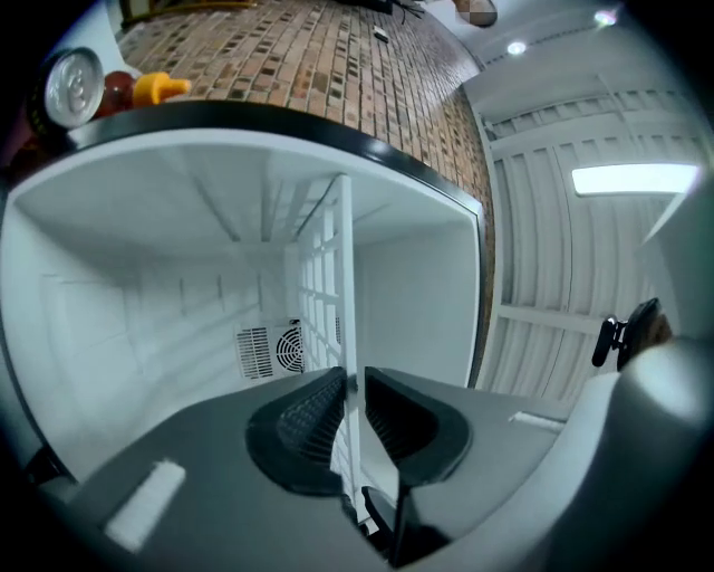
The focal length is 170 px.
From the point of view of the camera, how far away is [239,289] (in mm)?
212

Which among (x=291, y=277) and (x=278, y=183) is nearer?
(x=278, y=183)

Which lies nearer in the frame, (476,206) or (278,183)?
(278,183)

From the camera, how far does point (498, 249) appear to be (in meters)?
1.069

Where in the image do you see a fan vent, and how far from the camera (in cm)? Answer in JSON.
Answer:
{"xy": [275, 349], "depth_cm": 24.5}

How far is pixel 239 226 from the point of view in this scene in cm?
15.3

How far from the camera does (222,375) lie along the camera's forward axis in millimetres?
202

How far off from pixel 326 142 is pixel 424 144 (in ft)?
2.663

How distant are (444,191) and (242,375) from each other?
35.7 cm

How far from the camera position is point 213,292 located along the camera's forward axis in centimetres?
19.6

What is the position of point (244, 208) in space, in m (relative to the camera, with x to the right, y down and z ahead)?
(-0.099, -0.068, 0.126)

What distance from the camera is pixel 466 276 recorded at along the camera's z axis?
0.522 feet

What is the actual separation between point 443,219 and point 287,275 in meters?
0.214

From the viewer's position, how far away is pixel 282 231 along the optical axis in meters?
0.183

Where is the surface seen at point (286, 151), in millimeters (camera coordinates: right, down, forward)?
(-40, -76, 77)

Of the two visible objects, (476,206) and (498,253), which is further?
(498,253)

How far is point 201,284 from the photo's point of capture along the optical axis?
0.614 ft

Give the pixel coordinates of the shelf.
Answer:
(334, 258)

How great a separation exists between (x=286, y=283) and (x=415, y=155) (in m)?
0.700
